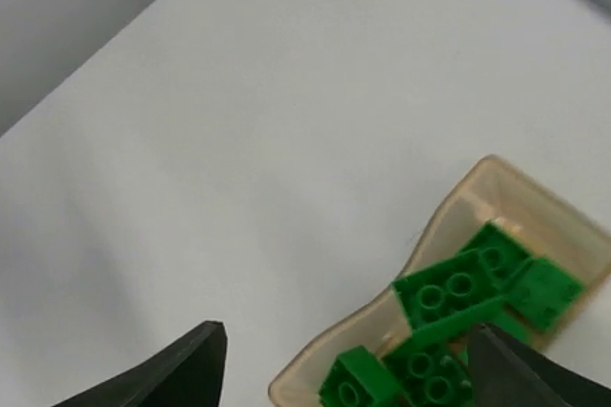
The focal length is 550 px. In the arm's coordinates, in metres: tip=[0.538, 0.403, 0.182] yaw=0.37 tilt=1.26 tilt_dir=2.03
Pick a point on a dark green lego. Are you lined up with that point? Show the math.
Dark green lego: pixel (545, 291)
Going straight down, the gripper lands at: (426, 403)
Error right in the picture ≈ 0.066 m
Error up in the picture ≈ 0.053 m
Picture right, in the arm's axes = (cos(yaw), sin(yaw)) = (cos(0.37), sin(0.37)) = (0.932, 0.362)
Picture up, in the arm's axes = (-sin(yaw), cos(yaw)) = (-0.362, 0.932)
Move = error right * picture right + error up * picture up = 0.066 * (0.932, 0.362) + 0.053 * (-0.362, 0.932) = (0.042, 0.073) m
New position = tip + move = (0.538, 0.403) + (0.042, 0.073) = (0.580, 0.476) m
Length of the move = sqrt(0.042^2 + 0.073^2) = 0.084 m
Lined up (within 0.02 m)? 0.084 >= 0.02, so no
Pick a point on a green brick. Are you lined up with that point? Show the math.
Green brick: pixel (452, 296)
Going straight down, the gripper lands at: (426, 403)
Error right in the picture ≈ 0.019 m
Error up in the picture ≈ 0.052 m
Picture right, in the arm's axes = (cos(yaw), sin(yaw)) = (cos(0.37), sin(0.37)) = (0.932, 0.362)
Picture up, in the arm's axes = (-sin(yaw), cos(yaw)) = (-0.362, 0.932)
Move = error right * picture right + error up * picture up = 0.019 * (0.932, 0.362) + 0.052 * (-0.362, 0.932) = (-0.001, 0.055) m
New position = tip + move = (0.538, 0.403) + (-0.001, 0.055) = (0.537, 0.458) m
Length of the move = sqrt((-0.001)^2 + 0.055^2) = 0.055 m
Lined up (within 0.02 m)? 0.055 >= 0.02, so no
